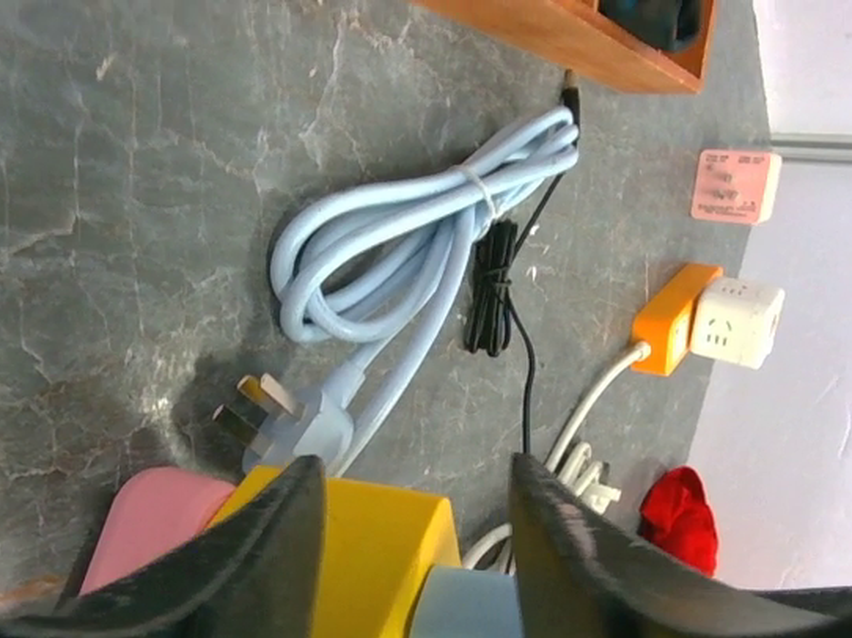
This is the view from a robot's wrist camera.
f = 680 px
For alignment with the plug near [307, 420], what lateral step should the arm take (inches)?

left by 1.3 in

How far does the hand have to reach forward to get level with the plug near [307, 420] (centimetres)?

4.3 cm

